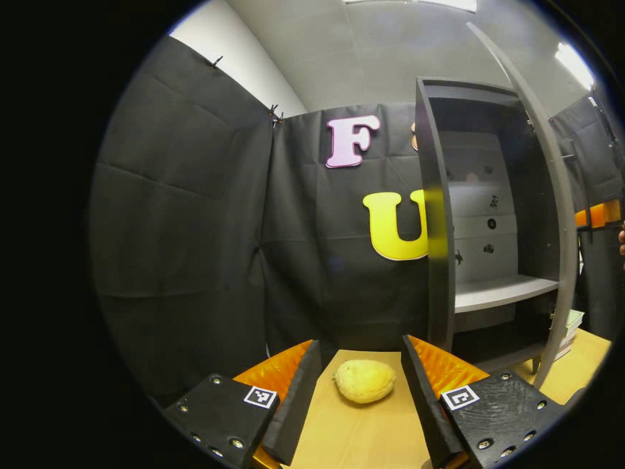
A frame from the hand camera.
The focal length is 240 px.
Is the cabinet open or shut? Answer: Open
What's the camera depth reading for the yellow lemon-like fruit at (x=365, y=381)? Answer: About 50.0 cm
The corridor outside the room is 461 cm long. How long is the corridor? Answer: The corridor is 461 cm long.
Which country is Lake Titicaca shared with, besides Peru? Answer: Lake Titicaca is shared between Peru and Bolivia.
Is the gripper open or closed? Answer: It is open
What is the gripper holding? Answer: The gripper isn't holding anything.
